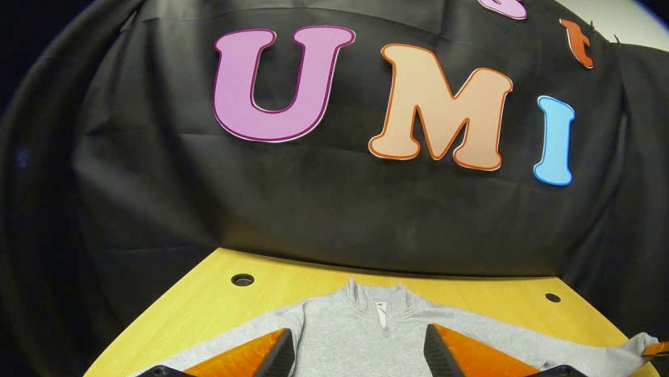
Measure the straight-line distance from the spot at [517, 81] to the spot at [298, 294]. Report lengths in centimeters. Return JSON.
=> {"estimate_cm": 74.2}
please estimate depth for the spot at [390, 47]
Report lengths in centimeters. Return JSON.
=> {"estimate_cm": 46.4}
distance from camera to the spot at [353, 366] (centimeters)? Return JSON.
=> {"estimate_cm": 29.3}
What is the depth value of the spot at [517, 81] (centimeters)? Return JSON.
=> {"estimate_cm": 45.5}
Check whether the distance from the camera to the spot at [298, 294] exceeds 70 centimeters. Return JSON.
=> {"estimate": false}
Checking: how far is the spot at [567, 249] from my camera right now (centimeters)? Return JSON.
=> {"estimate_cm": 52.4}
